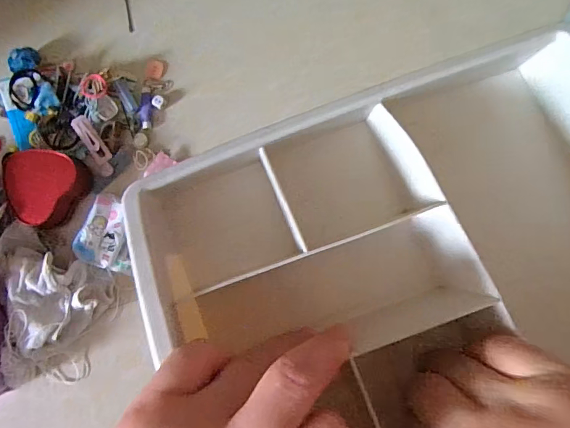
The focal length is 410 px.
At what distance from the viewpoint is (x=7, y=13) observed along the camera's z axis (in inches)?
20.61

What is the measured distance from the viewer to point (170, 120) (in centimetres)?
50.9

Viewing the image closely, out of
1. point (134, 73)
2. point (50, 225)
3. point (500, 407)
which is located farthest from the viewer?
point (134, 73)

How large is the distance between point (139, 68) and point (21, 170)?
0.19 m

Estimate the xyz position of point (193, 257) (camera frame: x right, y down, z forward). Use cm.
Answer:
(-6.1, 2.8, 26.8)

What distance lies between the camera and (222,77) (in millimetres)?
531

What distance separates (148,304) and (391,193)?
0.17 m

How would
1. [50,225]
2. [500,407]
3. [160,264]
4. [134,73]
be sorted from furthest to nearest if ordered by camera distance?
[134,73] → [50,225] → [160,264] → [500,407]

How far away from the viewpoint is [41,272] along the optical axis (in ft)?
1.42

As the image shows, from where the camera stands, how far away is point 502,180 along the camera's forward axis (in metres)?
0.28

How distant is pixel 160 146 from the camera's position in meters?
0.50

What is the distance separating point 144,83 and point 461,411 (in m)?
0.48

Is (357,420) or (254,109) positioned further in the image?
(254,109)

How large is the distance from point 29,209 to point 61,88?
0.511 feet

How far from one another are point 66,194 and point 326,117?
35.1 centimetres

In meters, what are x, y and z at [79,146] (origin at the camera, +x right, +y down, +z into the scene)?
(-0.257, -0.085, 0.486)

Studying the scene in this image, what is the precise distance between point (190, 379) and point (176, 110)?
0.41 m

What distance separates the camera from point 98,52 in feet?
1.65

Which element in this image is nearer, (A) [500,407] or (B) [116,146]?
(A) [500,407]

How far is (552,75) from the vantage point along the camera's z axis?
25.9 centimetres

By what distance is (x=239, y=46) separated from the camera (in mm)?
537

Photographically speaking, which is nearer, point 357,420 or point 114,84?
point 357,420

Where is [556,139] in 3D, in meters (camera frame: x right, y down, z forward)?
(0.165, -0.046, 0.275)
